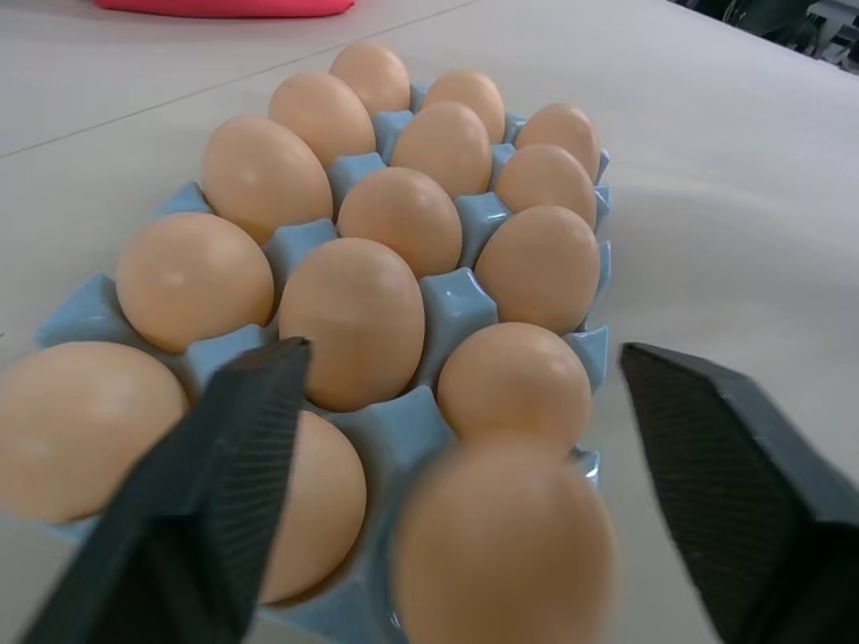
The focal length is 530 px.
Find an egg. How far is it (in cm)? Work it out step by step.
Pixel: (195, 281)
Opposite edges: (119, 303), (263, 255)
Apparent span = sqrt((263 - 119)^2 + (303 - 255)^2) = 152 px
Physical span: about 3.6 cm
Depth = focal length * physical span / apparent span = 530 * 3.6 / 152 = 12.6 cm
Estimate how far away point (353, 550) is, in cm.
10.8
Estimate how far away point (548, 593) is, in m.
0.084
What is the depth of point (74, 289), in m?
0.174
